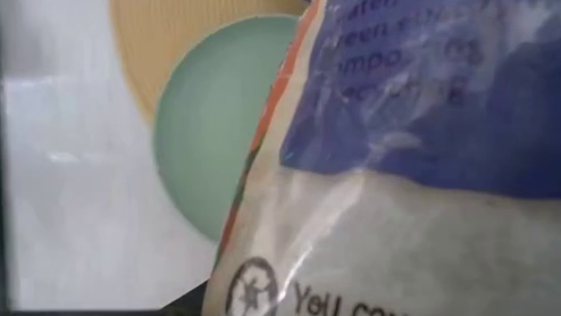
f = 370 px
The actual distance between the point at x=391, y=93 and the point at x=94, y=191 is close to thirty-three centimetres.
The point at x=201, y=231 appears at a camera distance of twenty-nine centimetres.
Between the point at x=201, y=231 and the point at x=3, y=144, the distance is twenty centimetres.
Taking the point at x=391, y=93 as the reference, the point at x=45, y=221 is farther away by twenty-eight centimetres.
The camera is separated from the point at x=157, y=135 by twenty-nine centimetres.
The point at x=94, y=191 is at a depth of thirty-four centimetres.
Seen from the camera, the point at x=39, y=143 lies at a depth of thirty-four centimetres.
